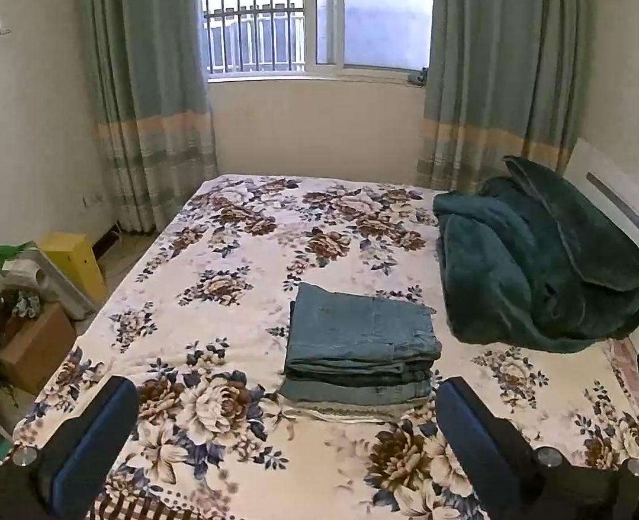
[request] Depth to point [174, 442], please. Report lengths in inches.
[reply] Close to 24.2in.
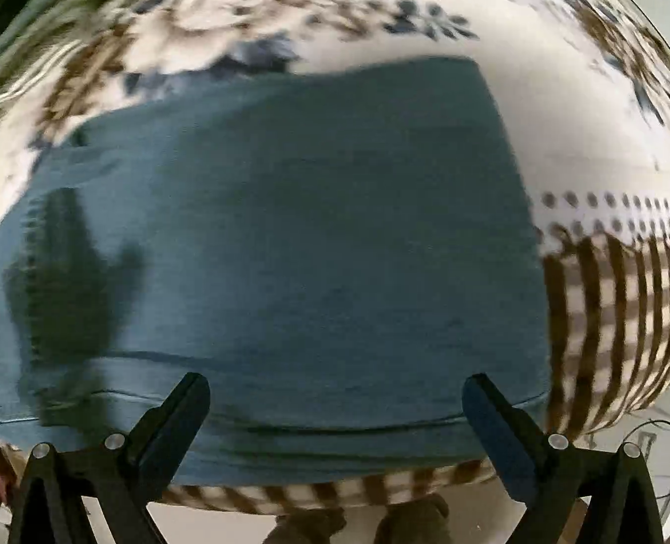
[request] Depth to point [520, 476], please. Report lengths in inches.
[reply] Close to 2.2in.
